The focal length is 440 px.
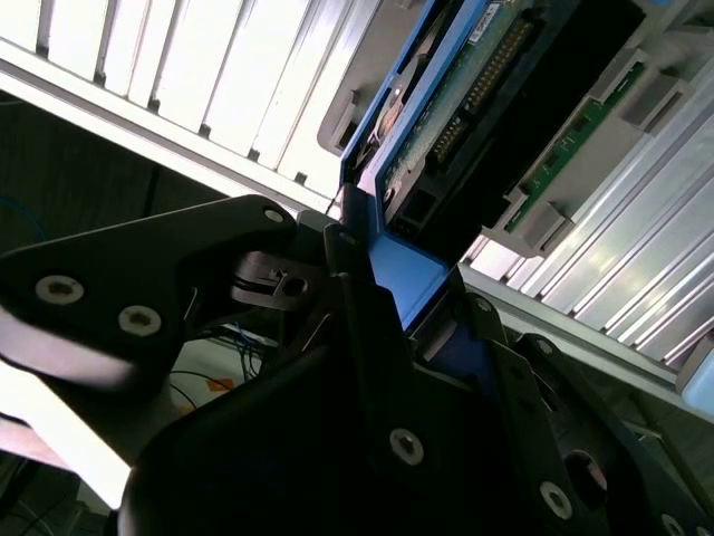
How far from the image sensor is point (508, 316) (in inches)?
16.16

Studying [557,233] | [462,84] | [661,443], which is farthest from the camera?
[661,443]

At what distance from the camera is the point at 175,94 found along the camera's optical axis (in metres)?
0.32

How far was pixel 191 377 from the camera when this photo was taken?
1.40 m

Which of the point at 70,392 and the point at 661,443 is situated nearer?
the point at 70,392

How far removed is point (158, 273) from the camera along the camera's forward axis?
78mm

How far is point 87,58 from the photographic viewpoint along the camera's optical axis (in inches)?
12.11

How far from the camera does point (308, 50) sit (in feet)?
0.99

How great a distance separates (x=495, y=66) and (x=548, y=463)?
8.9cm

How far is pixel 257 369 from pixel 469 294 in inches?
51.47

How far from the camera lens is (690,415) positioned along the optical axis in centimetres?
165.7

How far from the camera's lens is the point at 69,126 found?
3.789ft

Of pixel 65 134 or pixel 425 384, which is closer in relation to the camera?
pixel 425 384

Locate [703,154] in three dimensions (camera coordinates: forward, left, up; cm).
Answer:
(32.9, -26.2, 8.4)

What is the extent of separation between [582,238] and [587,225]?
0.041 feet

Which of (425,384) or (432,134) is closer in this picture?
(425,384)

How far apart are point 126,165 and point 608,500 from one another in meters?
1.35

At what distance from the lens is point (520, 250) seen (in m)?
0.36

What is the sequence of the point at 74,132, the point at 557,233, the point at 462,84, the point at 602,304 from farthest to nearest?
1. the point at 74,132
2. the point at 602,304
3. the point at 557,233
4. the point at 462,84

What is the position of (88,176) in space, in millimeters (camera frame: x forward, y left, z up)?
(1225, 748, 248)

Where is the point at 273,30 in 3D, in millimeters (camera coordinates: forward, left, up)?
(295, 55, 158)

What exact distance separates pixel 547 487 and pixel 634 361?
449mm

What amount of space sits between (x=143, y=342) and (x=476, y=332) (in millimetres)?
76
